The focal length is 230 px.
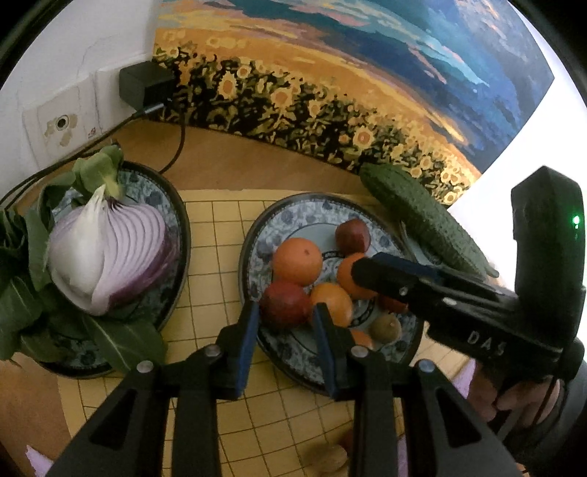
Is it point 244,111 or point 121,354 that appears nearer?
point 121,354

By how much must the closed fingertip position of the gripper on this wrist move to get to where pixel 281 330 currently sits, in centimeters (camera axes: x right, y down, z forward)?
(-0.1, 1.8, 1.2)

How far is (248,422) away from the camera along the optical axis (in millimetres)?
112

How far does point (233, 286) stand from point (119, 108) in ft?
0.823

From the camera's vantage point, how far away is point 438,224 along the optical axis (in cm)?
21.0

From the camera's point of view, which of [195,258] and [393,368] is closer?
[393,368]

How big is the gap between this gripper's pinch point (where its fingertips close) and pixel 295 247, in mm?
40

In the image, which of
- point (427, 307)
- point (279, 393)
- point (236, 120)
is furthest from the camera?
point (236, 120)

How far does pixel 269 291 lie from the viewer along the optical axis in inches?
5.12

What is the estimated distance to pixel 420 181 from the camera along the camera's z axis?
0.281 m

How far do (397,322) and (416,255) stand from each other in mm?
120

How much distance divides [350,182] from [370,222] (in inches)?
3.30

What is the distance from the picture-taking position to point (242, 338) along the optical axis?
3.37 inches

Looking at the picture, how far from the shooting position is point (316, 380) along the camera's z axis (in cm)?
12.6

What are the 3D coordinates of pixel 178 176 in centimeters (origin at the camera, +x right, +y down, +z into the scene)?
(-10.1, -7.1, 19.1)

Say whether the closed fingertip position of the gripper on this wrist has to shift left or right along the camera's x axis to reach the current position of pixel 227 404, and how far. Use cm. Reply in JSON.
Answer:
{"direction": "left", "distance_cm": 3.5}

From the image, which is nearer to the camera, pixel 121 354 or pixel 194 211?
pixel 121 354

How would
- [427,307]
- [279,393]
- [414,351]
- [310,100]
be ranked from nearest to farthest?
[427,307] < [279,393] < [414,351] < [310,100]

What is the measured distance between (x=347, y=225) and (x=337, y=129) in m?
0.137

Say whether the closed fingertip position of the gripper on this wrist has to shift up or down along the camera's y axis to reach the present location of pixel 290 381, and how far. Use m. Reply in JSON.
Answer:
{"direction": "down", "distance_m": 0.054}

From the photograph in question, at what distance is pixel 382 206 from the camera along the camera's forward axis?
26.5cm

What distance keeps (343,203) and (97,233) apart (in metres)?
0.203

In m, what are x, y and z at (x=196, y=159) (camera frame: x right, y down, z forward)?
(-0.092, -0.096, 0.210)

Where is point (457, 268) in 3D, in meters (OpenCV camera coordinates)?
(0.231, 0.024, 0.233)

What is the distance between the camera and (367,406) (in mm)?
50

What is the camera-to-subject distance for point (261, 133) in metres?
0.248

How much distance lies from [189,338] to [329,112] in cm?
25.8
